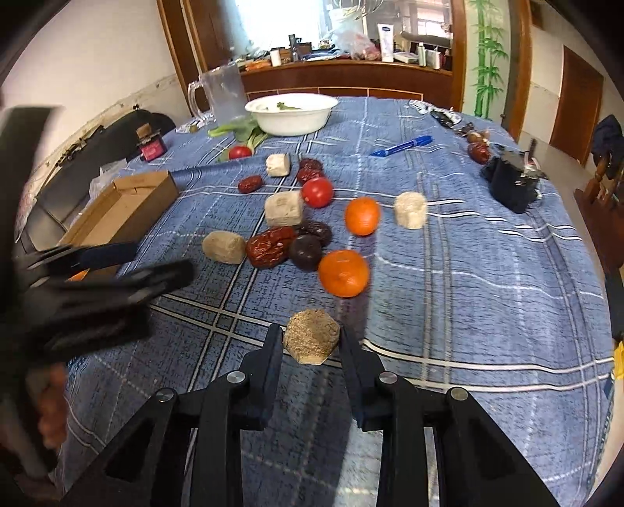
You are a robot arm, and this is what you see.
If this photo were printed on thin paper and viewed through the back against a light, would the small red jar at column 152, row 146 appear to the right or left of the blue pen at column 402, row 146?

right

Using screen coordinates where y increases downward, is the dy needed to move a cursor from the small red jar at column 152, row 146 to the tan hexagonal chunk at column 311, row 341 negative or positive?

positive

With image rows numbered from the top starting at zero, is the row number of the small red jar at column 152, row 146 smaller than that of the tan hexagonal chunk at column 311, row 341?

yes

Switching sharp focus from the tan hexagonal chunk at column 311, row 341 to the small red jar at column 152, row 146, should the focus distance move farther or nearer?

farther

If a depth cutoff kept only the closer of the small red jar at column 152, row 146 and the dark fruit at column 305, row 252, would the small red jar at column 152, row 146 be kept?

no

